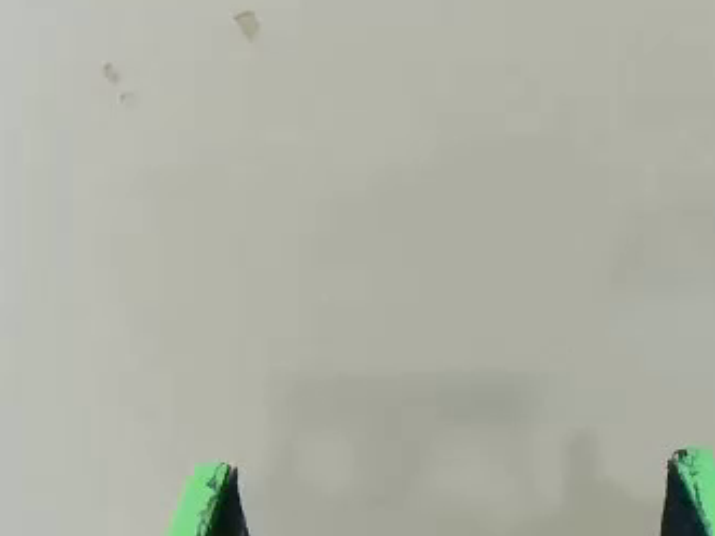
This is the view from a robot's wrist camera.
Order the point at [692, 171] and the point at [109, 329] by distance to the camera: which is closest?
The point at [692, 171]
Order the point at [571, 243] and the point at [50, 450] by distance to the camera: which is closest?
The point at [571, 243]
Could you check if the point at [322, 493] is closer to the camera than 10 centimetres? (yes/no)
No
